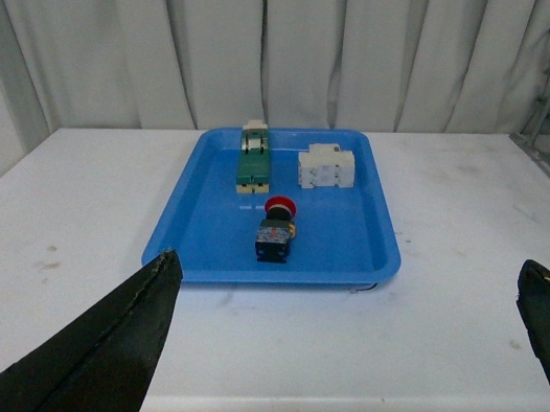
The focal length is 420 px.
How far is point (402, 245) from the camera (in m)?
0.505
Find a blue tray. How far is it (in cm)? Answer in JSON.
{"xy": [343, 246], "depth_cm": 49.9}
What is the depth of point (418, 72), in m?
0.671
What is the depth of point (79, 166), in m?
0.649
